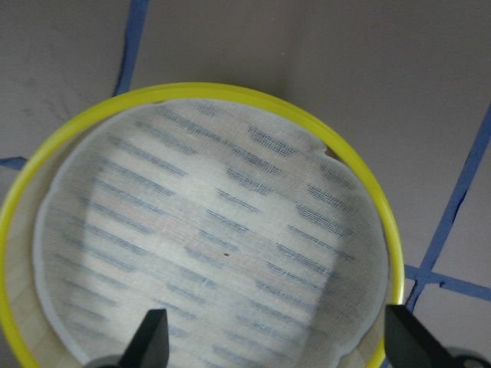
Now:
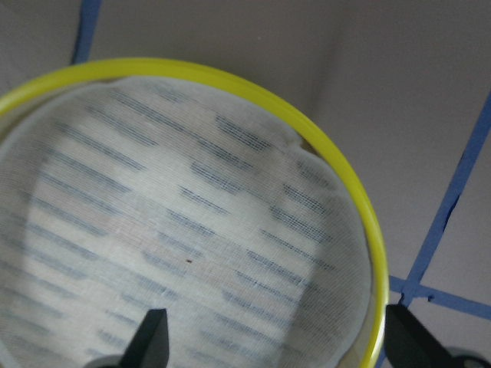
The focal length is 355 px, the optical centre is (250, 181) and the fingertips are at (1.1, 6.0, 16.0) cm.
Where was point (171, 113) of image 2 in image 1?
[209, 126]
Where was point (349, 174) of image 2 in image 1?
[367, 175]
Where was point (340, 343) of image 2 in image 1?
[361, 324]
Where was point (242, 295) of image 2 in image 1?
[273, 284]
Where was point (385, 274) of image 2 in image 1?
[400, 263]
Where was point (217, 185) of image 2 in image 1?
[250, 187]
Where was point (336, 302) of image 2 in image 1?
[357, 288]
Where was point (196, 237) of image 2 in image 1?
[232, 233]
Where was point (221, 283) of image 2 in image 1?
[254, 273]
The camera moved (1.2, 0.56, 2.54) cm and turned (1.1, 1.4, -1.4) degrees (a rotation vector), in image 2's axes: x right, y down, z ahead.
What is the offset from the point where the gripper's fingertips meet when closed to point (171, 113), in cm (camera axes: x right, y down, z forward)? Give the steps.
In image 1: (209, 126)
Lens distortion: small
With the camera's turn undone = (209, 126) rotated by (-1.1, -1.4, 1.4) degrees = (202, 132)
Parallax in x = 202 − 171 = 31 px
Pixels from centre = 202 − 250 = -48 px
Depth = (focal length × move right − pixels from centre × move ahead) ÷ parallax = (355 × 1.2 − (-48) × 2.54) ÷ 31 = (426 − (-121.92)) ÷ 31 = 547.92 ÷ 31 = 17.7 cm
Right of the camera = (x − centre x) × depth ÷ focal length = (171 − 250) × 17.7 ÷ 355 = -3.9 cm
Down from the camera = (y − centre y) × depth ÷ focal length = (113 − 181) × 17.7 ÷ 355 = -3.4 cm
Offset = (right, down, depth) − fingertips = (-3.9, -3.4, 17.7) − (1.1, 6.0, 16.0) = (-5.0, -9.4, 1.7) cm
Between the fingers? no
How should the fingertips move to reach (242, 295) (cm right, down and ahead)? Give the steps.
In image 1: (273, 284)
Lens distortion: small
With the camera's turn undone = (273, 284) rotated by (-1.1, -1.4, 1.4) degrees = (262, 292)
Parallax in x = 262 − 242 = 20 px
Pixels from centre = 262 − 250 = 12 px
Depth = (focal length × move right − pixels from centre × move ahead) ÷ parallax = (355 × 1.2 − 12 × 2.54) ÷ 20 = (426 − 30.48) ÷ 20 = 395.52 ÷ 20 = 19.8 cm
Right of the camera = (x − centre x) × depth ÷ focal length = (242 − 250) × 19.8 ÷ 355 = -0.4 cm
Down from the camera = (y − centre y) × depth ÷ focal length = (295 − 181) × 19.8 ÷ 355 = 6.4 cm
Offset = (right, down, depth) − fingertips = (-0.4, 6.4, 19.8) − (1.1, 6.0, 16.0) = (-1.5, 0.4, 3.8) cm
Between the fingers? no
